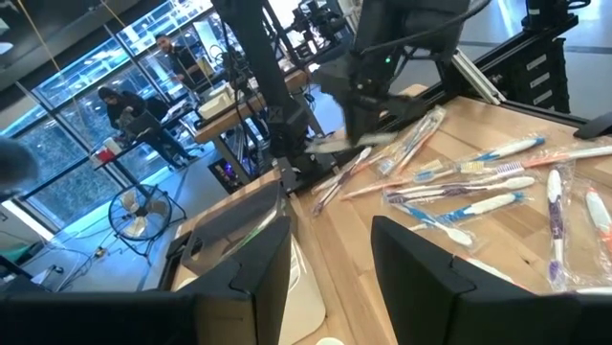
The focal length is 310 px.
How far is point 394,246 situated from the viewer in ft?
0.28

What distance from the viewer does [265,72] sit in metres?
0.55

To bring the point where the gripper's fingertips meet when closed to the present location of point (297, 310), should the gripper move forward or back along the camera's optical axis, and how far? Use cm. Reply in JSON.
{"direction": "forward", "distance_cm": 24.6}

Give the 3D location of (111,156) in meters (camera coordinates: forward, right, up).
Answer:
(3.748, -2.398, 0.228)

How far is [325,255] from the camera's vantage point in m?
0.48

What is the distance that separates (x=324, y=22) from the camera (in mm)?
2008

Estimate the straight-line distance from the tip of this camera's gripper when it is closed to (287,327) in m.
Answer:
0.30

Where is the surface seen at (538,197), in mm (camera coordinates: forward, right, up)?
(367, 277, -27)

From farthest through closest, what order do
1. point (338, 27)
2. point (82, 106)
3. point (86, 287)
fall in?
point (82, 106) > point (86, 287) > point (338, 27)

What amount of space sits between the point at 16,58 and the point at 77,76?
64.0cm

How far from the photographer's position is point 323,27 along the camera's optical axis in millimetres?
2054

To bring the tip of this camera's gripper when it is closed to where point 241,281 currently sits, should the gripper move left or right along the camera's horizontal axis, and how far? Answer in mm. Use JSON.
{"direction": "left", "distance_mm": 23}

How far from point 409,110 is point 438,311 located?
1.197ft

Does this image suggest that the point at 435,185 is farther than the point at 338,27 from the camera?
No

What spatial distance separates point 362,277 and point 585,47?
106.72 inches

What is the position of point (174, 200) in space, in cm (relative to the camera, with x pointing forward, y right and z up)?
(356.1, -153.9, -29.2)

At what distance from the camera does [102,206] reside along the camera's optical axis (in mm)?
4356

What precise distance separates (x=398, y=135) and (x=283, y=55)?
64.71 inches

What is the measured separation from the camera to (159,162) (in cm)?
413.4

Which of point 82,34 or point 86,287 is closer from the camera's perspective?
point 86,287

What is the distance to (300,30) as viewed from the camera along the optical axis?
2.28 m

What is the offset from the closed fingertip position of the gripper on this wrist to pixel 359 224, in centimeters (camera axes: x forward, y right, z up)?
(38.5, 7.1, -5.9)

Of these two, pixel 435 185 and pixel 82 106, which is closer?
pixel 435 185

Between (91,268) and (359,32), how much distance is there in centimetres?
402.6

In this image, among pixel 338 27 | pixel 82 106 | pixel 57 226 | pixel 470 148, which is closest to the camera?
pixel 470 148

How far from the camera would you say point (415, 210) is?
44.8 centimetres

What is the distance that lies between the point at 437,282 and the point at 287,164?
699 mm
